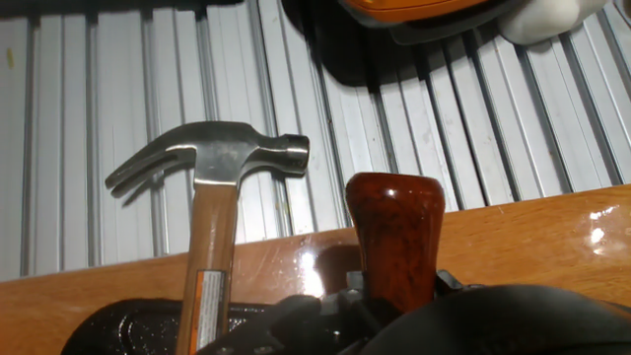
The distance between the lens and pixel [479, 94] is 38.1cm.
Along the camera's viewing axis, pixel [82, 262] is 31.7cm out.
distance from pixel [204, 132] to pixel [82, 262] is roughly 12.7cm
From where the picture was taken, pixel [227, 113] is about 35.9cm away.
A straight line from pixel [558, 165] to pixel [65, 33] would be 42.0cm long.
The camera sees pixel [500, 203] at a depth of 35.3cm.
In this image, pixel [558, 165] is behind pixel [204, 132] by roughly 5.8cm.
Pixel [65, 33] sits 37.0cm from the camera.
